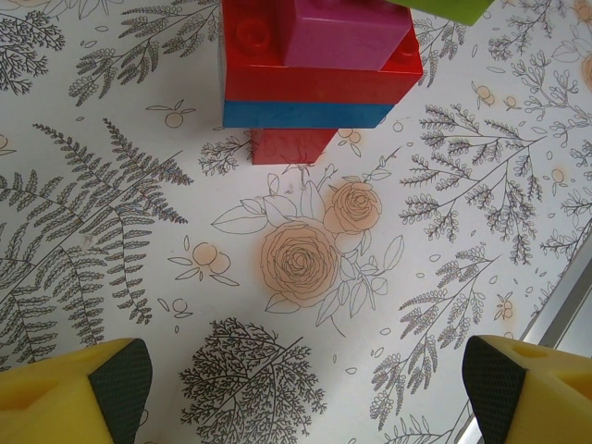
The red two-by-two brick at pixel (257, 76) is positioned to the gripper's left.
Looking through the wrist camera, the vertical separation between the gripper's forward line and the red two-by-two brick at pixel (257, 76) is 0.064 m up.
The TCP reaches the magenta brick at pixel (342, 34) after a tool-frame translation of 0.009 m to the right, 0.075 m up and 0.037 m forward.
